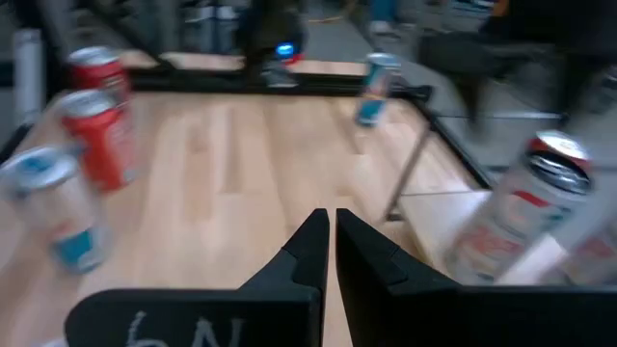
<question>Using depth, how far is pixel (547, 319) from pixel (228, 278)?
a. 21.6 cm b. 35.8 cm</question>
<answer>b</answer>
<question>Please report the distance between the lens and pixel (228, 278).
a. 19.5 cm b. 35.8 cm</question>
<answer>b</answer>
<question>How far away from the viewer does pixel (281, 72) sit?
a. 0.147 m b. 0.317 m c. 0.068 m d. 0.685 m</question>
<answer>d</answer>
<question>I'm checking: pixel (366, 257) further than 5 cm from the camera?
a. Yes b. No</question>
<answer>a</answer>
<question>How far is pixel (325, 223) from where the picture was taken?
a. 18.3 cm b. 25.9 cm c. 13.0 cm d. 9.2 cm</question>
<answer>d</answer>
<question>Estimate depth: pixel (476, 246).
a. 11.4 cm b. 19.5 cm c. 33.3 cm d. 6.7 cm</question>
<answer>c</answer>
